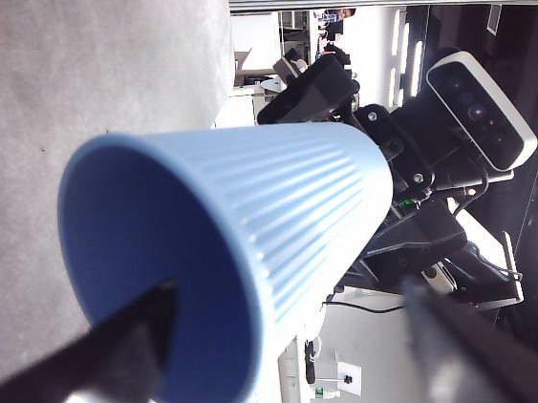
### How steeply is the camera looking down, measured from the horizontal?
about 8 degrees

